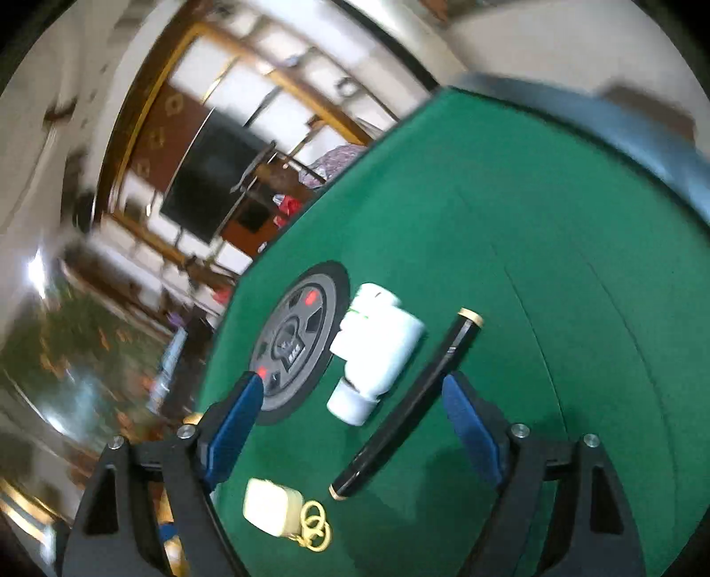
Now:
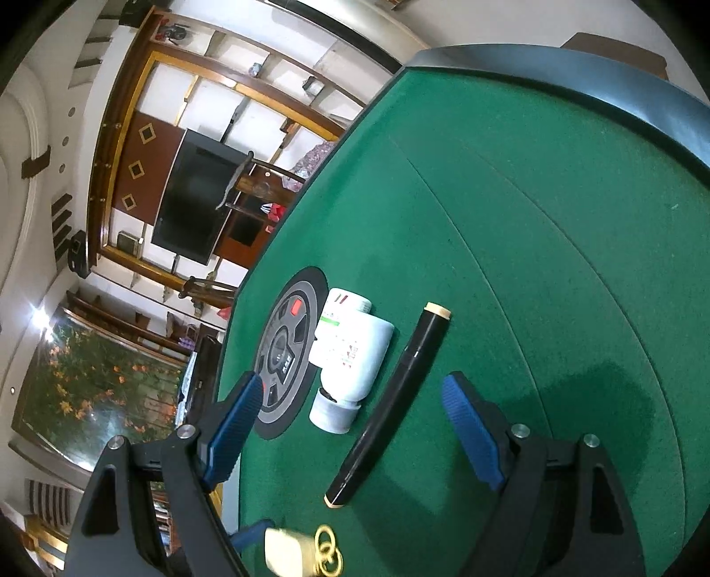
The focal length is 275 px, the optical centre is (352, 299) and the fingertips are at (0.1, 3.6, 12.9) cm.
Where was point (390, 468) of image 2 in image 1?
[405, 463]
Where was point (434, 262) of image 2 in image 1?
[468, 272]
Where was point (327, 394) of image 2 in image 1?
[350, 385]
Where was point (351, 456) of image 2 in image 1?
[366, 449]
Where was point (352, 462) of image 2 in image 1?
[366, 455]
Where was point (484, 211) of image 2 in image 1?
[519, 234]
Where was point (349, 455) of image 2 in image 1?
[363, 447]
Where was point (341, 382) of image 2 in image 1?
[365, 374]
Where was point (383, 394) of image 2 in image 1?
[407, 390]
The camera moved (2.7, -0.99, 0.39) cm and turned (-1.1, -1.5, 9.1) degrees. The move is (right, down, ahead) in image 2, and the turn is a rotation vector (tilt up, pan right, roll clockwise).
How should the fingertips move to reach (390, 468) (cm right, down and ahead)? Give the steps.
Same point in image 1: (405, 463)
Lens distortion: too large to triangulate
Depth ≈ 13.3 cm
Right of the camera ≈ 2.1 cm
Down from the camera ≈ 9.5 cm
From the fingertips = (right, down, depth) − fingertips = (2.1, 9.5, 13.3) − (0.1, 3.6, 12.9) = (2.0, 5.9, 0.4) cm
Between the fingers? no
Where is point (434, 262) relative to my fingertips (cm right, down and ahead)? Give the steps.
Same point in image 1: (468, 272)
Lens distortion: too large to triangulate
Depth ≈ 17.1 cm
Right of the camera ≈ 5.3 cm
Down from the camera ≈ -2.4 cm
From the fingertips = (right, down, depth) − fingertips = (5.3, -2.4, 17.1) − (0.1, 3.6, 12.9) = (5.2, -6.0, 4.2) cm
Between the fingers? no
